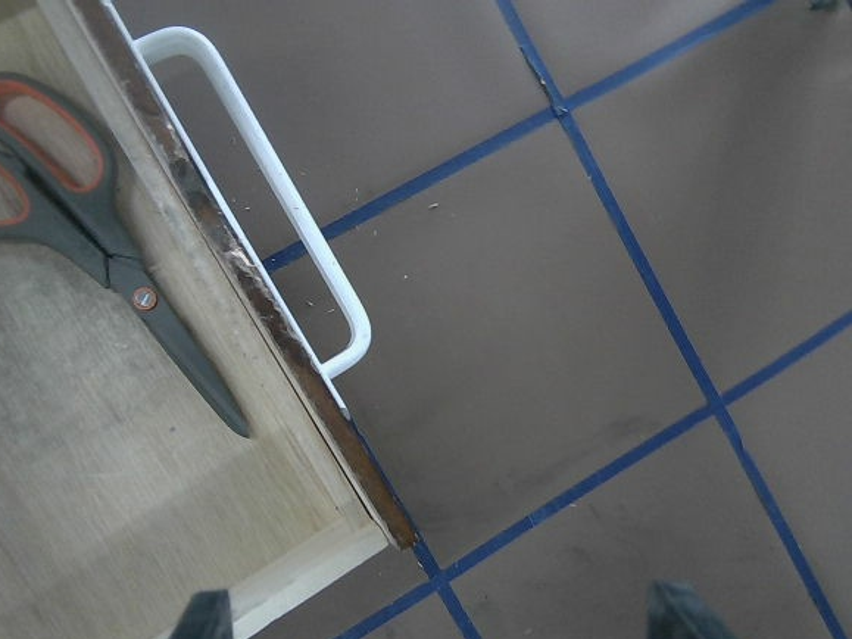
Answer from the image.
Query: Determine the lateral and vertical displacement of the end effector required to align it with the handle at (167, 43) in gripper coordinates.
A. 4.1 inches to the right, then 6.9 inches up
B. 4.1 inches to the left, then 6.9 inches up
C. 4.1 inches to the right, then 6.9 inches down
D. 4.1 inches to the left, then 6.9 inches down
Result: B.
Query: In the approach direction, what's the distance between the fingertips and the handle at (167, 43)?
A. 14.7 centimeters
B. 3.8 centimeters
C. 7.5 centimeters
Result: A.
